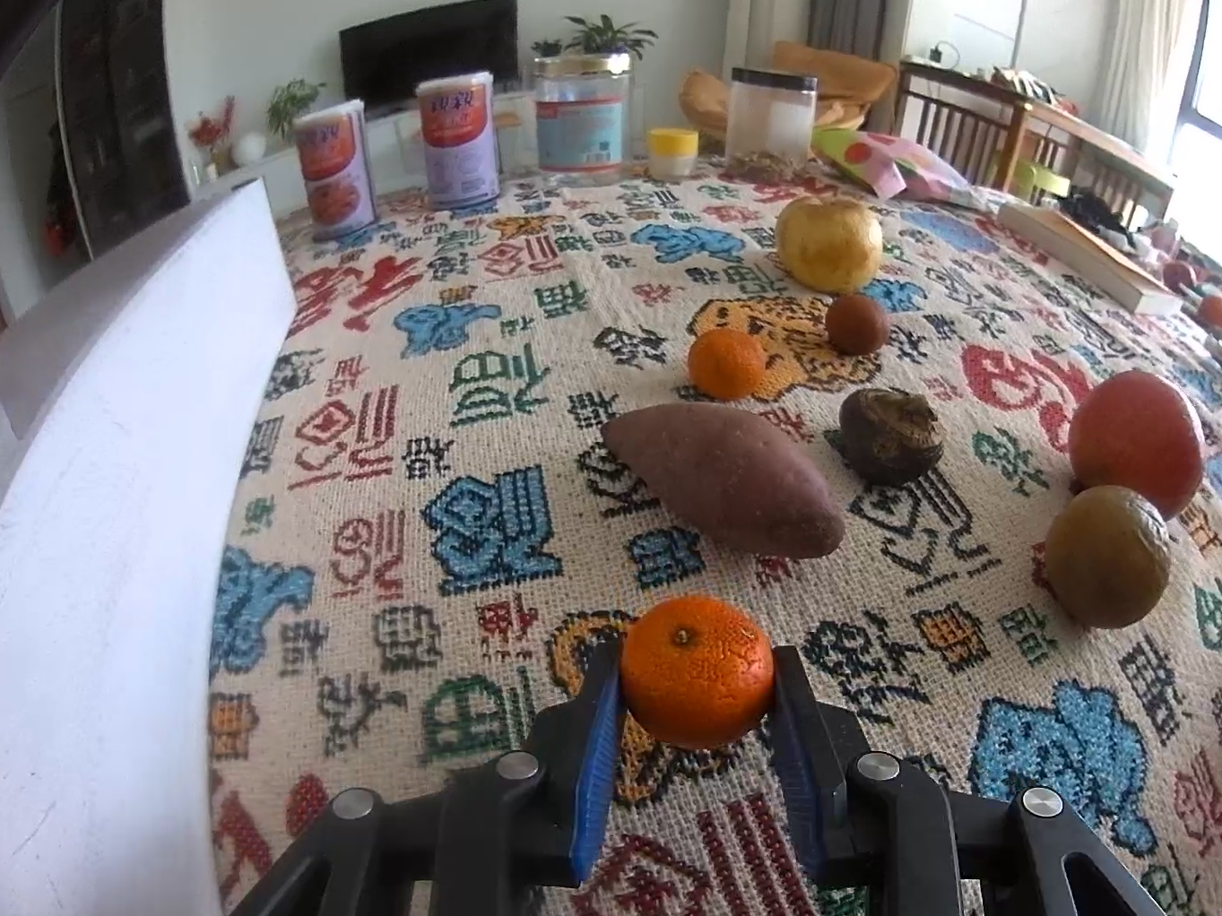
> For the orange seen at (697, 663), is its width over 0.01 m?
yes
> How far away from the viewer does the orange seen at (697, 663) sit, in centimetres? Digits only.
10.8
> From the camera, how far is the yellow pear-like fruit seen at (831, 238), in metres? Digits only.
0.270
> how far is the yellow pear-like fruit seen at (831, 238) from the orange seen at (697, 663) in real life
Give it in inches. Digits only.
10.1
